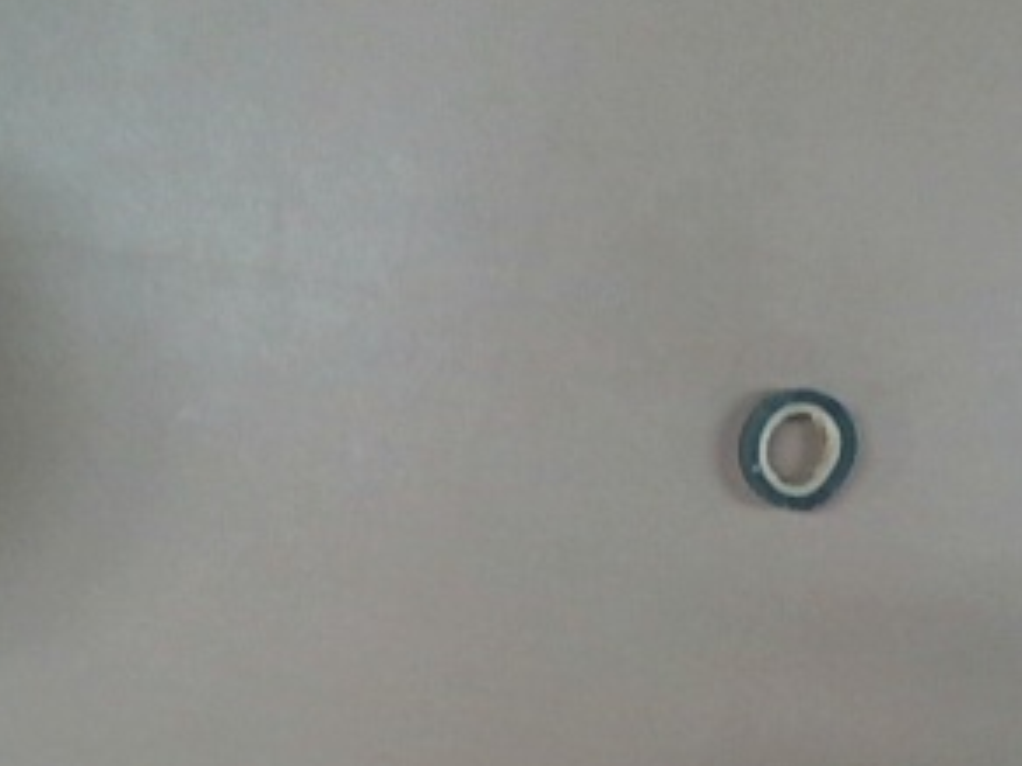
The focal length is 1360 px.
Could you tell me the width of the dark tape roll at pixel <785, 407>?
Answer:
Roughly 5.3 cm.
